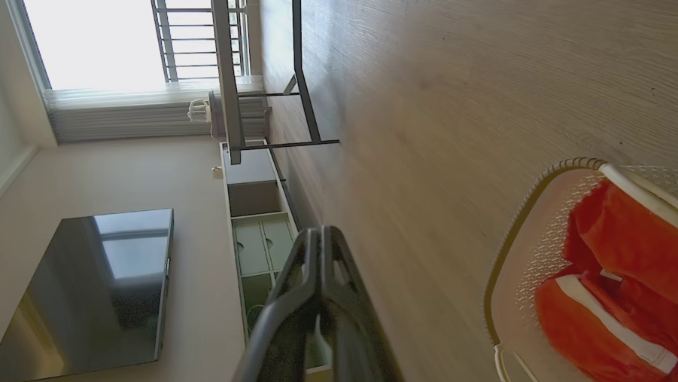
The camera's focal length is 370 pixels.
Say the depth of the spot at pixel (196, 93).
Depth: 3346 millimetres.

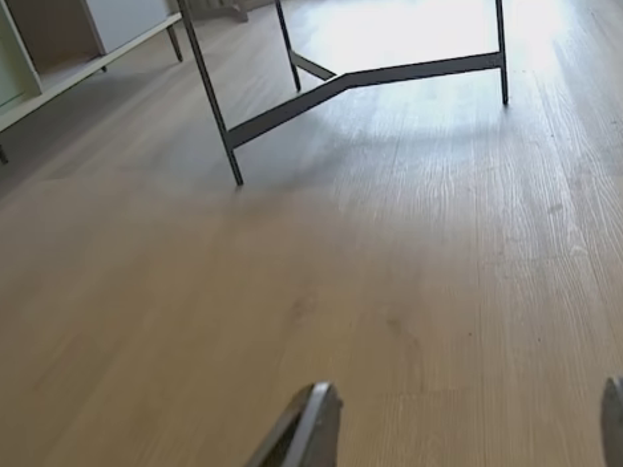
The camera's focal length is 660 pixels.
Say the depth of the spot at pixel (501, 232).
Depth: 1093 millimetres.

